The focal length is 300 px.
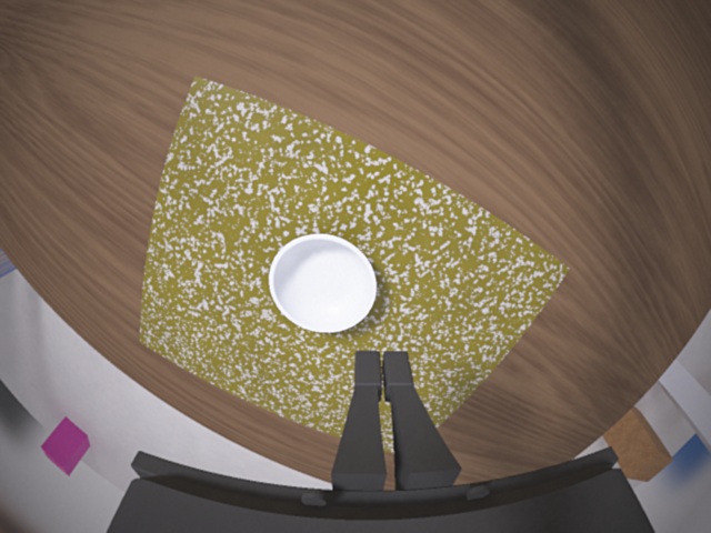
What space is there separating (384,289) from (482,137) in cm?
14.1

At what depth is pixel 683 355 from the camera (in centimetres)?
104.2

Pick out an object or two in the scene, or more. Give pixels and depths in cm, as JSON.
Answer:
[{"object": "bowl", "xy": [322, 283], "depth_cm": 24.1}]

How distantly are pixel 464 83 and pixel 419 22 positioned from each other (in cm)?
5.7

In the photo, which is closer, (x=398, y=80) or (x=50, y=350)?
(x=398, y=80)

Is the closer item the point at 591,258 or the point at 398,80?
the point at 398,80

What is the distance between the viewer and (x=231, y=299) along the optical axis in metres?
0.257

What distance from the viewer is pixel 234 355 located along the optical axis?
282 mm

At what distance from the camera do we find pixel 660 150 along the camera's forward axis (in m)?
0.174

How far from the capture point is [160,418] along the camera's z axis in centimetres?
138.0

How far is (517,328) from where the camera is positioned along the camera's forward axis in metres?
0.252

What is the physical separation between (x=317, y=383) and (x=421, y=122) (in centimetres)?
25.3

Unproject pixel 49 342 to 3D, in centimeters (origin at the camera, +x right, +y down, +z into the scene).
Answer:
(-212.2, 52.8, 129.4)

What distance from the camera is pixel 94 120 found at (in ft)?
0.645

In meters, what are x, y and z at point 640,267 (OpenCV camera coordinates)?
(0.299, 0.001, 0.220)

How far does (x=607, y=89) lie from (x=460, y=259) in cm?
20.7

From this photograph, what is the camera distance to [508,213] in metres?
0.214

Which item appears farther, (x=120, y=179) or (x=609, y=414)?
(x=609, y=414)
